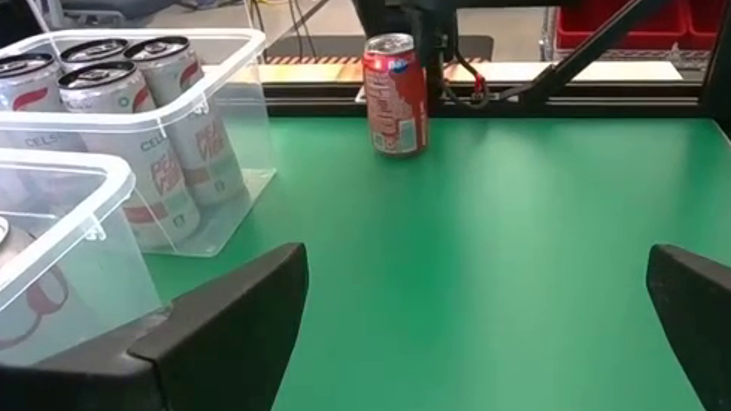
If a scanner bar swept this photo starting at its right side, which would it pass over sooner, the silver can at pixel (x=102, y=50) or the red can at pixel (x=394, y=79)?
Answer:
the red can
If the photo were mistakenly rotated 180 degrees and then flipped top-to-bottom, which side of centre would the silver can at pixel (x=102, y=50) be on, right or left?
Answer:
right
